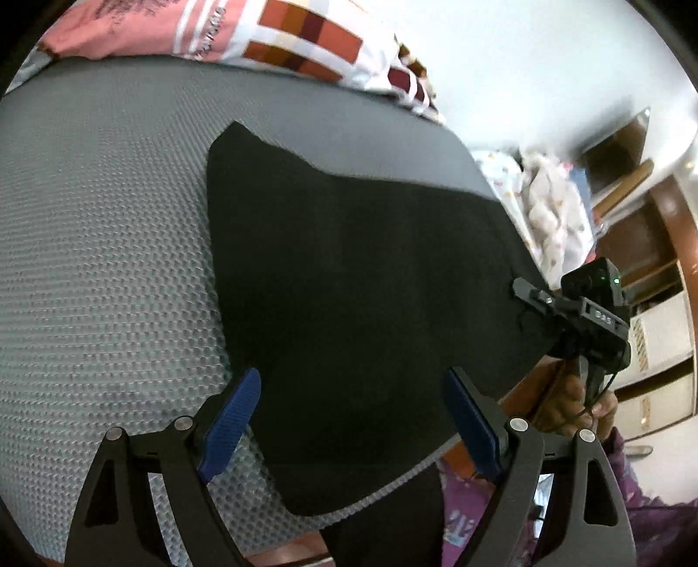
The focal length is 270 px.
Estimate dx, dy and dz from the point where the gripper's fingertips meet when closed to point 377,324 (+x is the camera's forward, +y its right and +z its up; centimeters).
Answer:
(4.4, 1.9, 1.5)

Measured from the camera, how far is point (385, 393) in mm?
158

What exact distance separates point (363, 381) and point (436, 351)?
0.063 metres

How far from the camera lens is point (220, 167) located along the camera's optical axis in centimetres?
16.5

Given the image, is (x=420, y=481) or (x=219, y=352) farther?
(x=420, y=481)

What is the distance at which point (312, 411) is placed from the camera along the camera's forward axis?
0.138m

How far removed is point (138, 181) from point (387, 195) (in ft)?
0.680

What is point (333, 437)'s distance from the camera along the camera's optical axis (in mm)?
137

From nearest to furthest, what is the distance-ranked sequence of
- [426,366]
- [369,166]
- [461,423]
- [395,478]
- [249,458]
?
[461,423], [249,458], [395,478], [426,366], [369,166]

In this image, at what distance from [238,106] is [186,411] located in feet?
0.884

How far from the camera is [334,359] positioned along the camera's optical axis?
154 millimetres

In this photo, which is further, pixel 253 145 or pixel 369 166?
pixel 369 166

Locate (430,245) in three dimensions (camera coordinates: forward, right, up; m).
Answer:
(0.223, 0.071, 0.043)

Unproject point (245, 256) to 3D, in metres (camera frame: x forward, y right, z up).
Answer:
(0.153, -0.063, 0.023)

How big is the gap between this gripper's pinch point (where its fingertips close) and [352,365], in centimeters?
2.7

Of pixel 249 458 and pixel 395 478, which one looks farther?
pixel 395 478

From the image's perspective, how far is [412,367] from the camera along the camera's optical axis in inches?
6.75

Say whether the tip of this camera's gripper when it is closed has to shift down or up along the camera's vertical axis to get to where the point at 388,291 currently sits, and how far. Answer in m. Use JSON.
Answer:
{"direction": "up", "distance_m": 0.037}

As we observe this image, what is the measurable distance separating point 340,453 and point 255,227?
14.8 cm

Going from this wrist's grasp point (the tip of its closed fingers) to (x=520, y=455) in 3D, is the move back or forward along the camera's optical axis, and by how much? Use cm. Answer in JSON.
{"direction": "back", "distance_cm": 7.9}

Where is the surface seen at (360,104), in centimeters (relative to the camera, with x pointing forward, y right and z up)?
(33.9, 1.8, 29.6)

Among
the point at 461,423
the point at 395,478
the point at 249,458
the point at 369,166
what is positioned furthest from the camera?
the point at 369,166

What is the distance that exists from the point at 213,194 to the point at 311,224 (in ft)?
0.242

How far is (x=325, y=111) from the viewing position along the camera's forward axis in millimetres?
279

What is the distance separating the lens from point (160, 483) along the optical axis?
8.0 centimetres

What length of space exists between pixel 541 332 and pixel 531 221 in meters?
0.747

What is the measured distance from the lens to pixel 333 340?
158 millimetres
